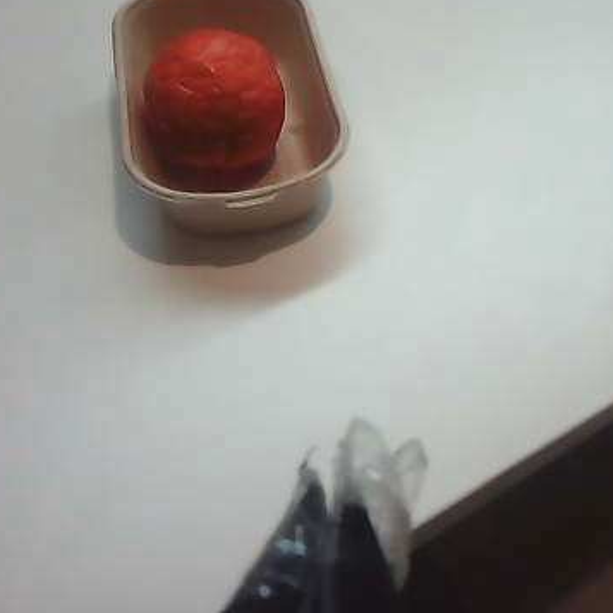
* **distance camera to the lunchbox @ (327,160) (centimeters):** 38.1
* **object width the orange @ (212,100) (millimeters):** 69
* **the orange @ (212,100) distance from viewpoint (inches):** 15.2
